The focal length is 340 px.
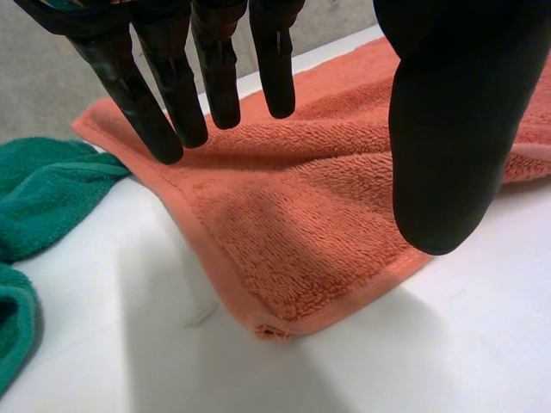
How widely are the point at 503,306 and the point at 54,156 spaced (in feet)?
1.238

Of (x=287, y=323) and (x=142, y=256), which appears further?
(x=142, y=256)

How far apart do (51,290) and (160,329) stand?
9.5 centimetres

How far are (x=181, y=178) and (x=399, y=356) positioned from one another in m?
0.190

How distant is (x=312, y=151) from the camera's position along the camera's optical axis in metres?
0.202

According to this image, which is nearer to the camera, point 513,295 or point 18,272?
point 513,295

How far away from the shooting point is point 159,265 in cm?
18.7

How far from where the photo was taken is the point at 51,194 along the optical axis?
258 millimetres

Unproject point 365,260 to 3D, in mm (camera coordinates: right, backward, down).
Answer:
(38, -144, 22)

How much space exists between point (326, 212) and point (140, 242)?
11.9 centimetres

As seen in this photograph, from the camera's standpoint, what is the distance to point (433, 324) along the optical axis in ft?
0.376

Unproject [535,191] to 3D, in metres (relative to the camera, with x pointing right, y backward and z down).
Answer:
(0.118, -0.152, -0.008)

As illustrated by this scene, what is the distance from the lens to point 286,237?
16.6cm

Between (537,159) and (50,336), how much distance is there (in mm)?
241

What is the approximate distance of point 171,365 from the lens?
133mm

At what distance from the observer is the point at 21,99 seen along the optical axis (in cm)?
52.7

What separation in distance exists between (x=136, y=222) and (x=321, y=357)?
0.552ft

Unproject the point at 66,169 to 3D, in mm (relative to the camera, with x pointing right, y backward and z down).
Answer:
(-176, -282, -33)

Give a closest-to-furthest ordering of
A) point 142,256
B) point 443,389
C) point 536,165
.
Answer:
point 443,389
point 536,165
point 142,256

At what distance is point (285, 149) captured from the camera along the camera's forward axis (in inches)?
8.18

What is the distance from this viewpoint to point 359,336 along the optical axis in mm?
119

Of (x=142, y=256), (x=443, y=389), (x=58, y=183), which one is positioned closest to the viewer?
(x=443, y=389)
